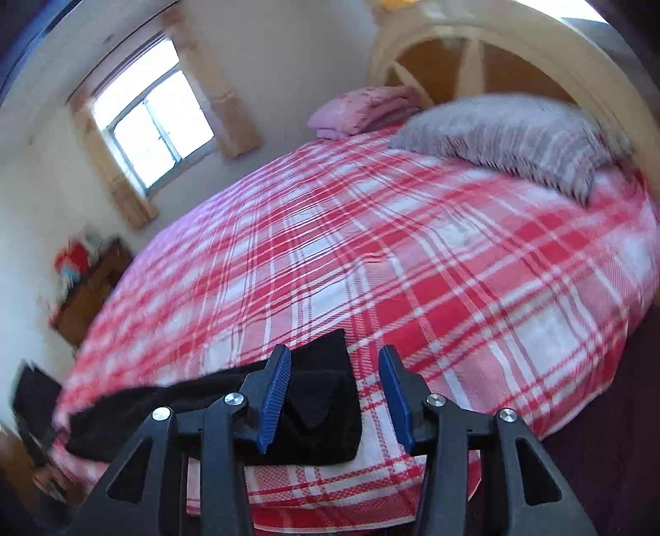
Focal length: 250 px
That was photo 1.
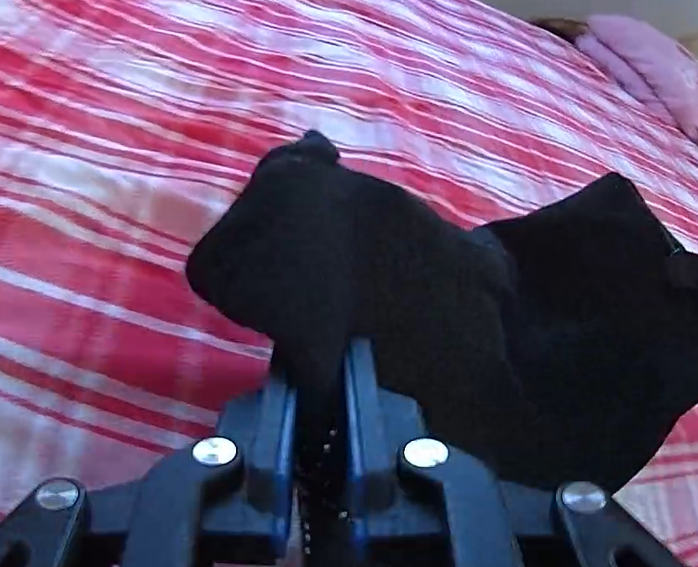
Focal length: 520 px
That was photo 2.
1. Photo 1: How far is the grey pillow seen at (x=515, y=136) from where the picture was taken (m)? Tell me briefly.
About 0.304 m.
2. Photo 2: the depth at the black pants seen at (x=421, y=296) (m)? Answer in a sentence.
Its depth is about 0.134 m.
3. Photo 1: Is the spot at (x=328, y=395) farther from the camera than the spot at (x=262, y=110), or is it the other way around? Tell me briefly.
The spot at (x=262, y=110), I'd say.
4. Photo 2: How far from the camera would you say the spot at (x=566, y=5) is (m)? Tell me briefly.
2.058 m, roughly.
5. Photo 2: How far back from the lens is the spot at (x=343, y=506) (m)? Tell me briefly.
About 0.103 m from the camera.
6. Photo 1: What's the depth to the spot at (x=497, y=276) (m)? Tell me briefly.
About 0.185 m.
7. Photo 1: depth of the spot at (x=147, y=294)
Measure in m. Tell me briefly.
Around 0.607 m.
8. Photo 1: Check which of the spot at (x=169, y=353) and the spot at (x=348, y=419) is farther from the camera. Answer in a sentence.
It's the spot at (x=169, y=353).
